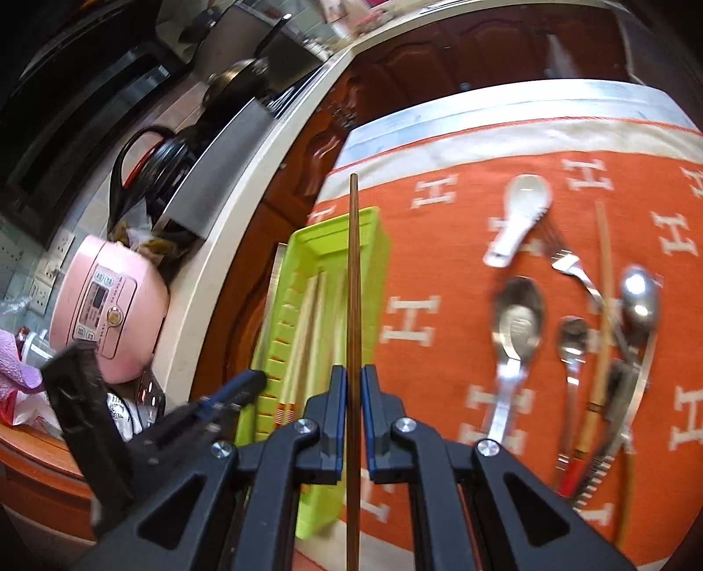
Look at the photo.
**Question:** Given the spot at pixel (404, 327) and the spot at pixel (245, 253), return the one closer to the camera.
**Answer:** The spot at pixel (404, 327)

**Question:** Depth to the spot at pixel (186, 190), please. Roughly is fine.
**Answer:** About 349 mm

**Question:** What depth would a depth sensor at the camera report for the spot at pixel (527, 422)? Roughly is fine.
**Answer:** About 139 mm

